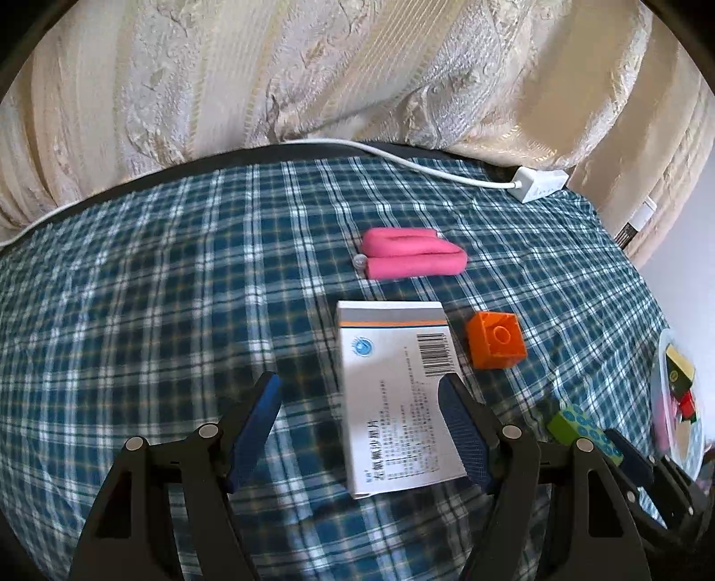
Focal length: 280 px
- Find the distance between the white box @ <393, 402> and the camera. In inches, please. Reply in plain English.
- About 4.8 inches.
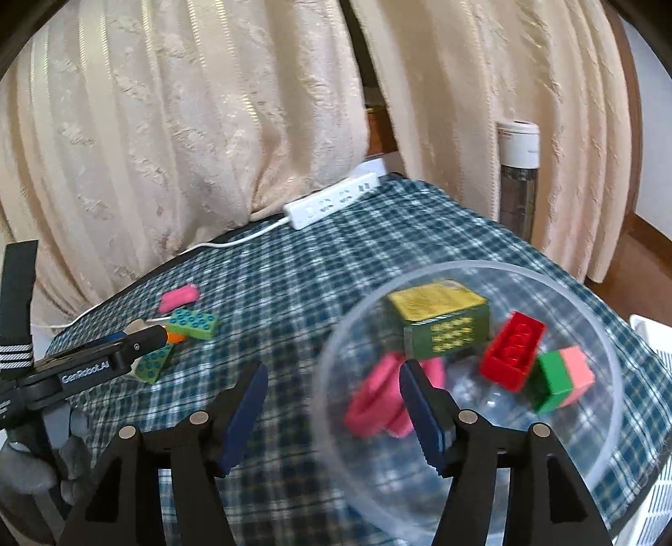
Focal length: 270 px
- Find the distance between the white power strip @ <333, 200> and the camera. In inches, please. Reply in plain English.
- About 18.4 inches.
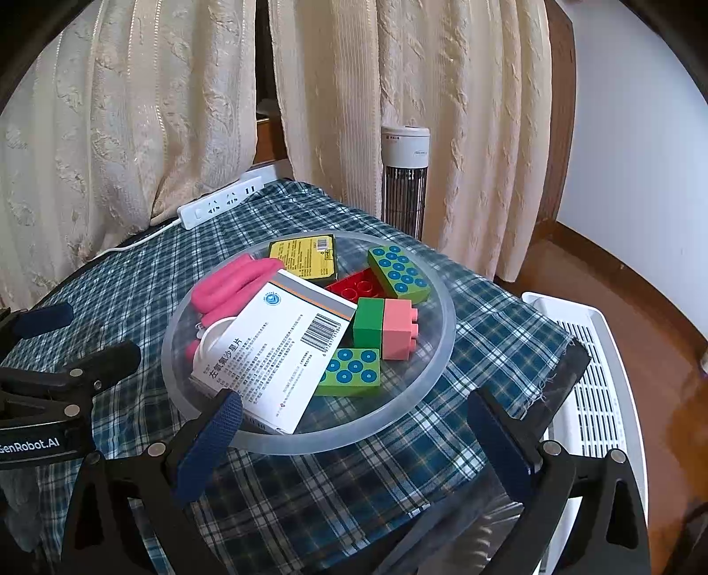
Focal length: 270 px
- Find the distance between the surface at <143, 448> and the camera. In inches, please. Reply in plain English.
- About 5.3 inches.
